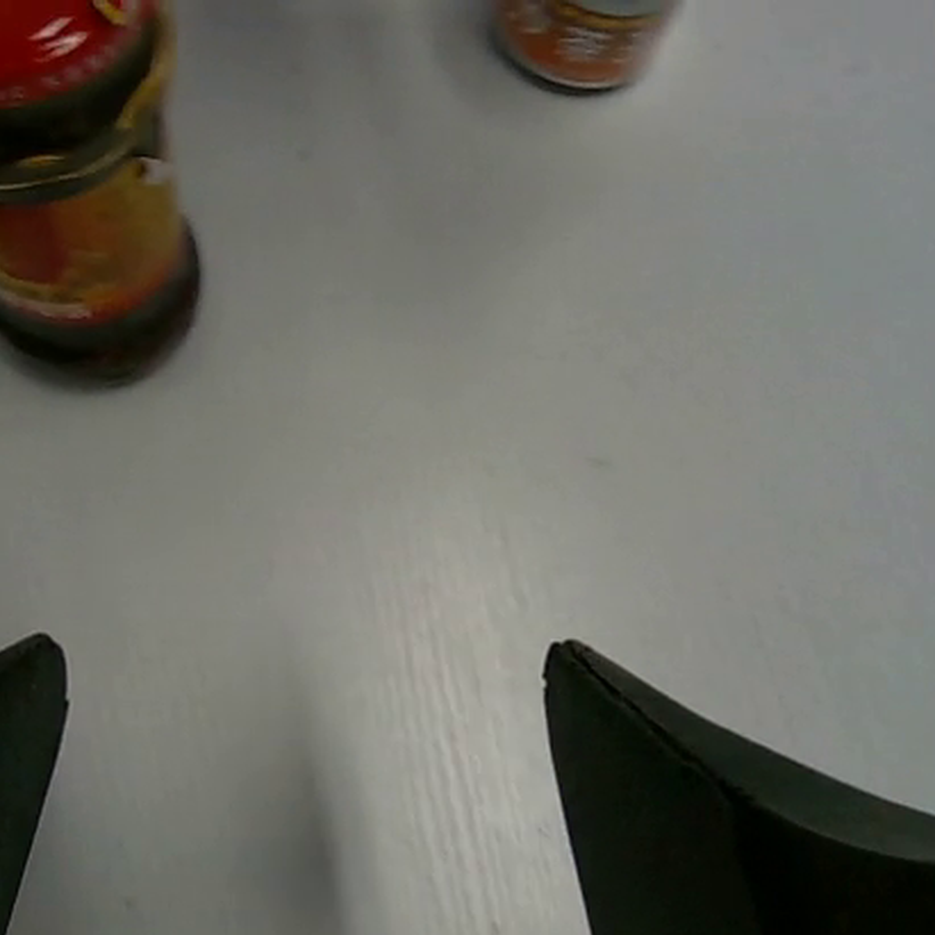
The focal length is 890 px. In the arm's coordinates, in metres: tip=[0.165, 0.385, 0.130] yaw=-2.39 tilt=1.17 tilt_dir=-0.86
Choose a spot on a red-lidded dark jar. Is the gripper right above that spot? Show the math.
Red-lidded dark jar: at (19, 103)
Going straight down, the gripper lands at: (283, 722)
Offset right in the image ≈ -0.056 m
Offset up in the image ≈ 0.101 m
Image right, in the arm's axes = (cos(yaw), sin(yaw)) = (cos(-2.39), sin(-2.39)) = (-0.731, -0.683)
Image up, in the arm's axes = (-sin(yaw), cos(yaw)) = (0.683, -0.731)
Move = offset right × image right + offset up × image up = -0.056 × (-0.731, -0.683) + 0.101 × (0.683, -0.731) = (0.110, -0.036) m
Target = tip + move = (0.165, 0.385) + (0.110, -0.036) = (0.275, 0.349) m
Length of the move = √(0.110² + (-0.036)²) = 0.116 m
Lined up (within 0.02 m)? 0.116 ≥ 0.02, so no
